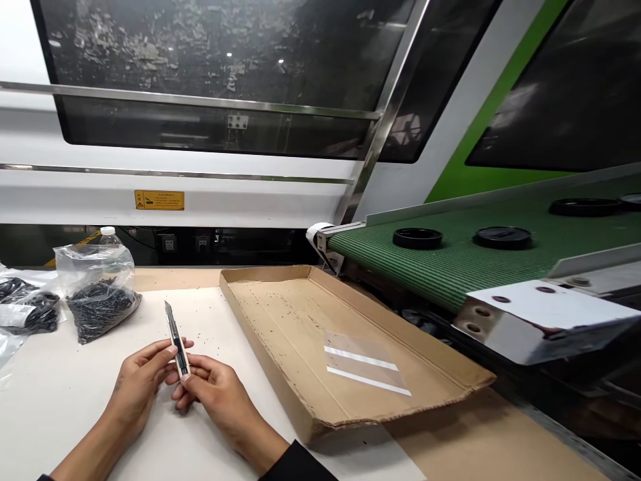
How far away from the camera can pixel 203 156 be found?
63.2 centimetres

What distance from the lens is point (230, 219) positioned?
0.665 meters

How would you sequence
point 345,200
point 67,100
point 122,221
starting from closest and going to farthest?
point 67,100 → point 122,221 → point 345,200

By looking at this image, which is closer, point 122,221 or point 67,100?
point 67,100

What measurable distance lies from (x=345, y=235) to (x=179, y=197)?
19.15 inches

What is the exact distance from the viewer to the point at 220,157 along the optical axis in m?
0.645

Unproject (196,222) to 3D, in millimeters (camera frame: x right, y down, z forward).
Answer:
(-381, -80, 614)

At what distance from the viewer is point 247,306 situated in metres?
0.523

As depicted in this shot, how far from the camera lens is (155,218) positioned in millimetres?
528

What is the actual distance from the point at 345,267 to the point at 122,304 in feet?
2.103

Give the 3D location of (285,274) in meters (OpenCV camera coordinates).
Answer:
(-0.103, 0.145, 0.710)

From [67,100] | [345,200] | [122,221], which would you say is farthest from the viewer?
[345,200]

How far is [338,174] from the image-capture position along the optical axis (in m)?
0.741

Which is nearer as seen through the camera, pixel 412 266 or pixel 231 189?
pixel 412 266

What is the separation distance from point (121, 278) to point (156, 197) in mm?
342

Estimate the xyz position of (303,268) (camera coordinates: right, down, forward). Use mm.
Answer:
(-51, 121, 747)

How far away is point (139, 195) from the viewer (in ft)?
1.547

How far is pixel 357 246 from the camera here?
580 mm

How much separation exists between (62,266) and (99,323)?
0.172 m

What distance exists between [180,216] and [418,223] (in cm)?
63.9

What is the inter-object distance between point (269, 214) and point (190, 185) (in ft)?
0.949

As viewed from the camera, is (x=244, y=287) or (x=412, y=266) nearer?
(x=412, y=266)

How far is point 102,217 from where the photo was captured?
0.439 meters
